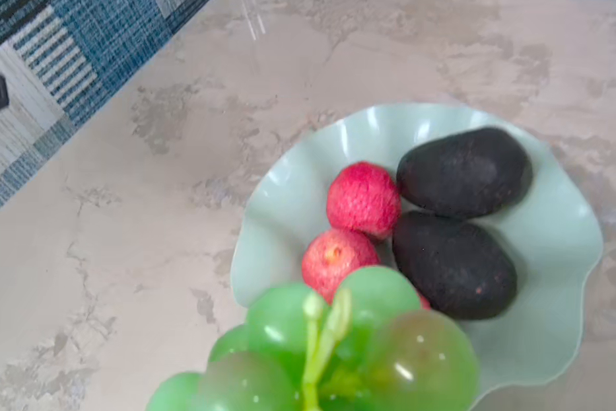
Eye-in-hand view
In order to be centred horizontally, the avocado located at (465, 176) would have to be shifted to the left.
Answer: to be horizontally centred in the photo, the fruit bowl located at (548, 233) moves left.
